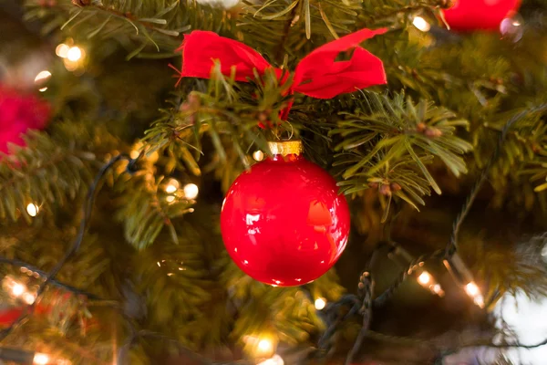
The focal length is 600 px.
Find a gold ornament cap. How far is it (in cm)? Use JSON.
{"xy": [285, 147], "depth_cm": 28.6}
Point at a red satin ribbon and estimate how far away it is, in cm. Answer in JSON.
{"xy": [306, 72], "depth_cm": 25.7}
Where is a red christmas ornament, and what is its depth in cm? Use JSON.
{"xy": [284, 218], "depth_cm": 27.1}
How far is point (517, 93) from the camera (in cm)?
38.6
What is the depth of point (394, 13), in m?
0.313
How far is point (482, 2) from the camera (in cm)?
37.4
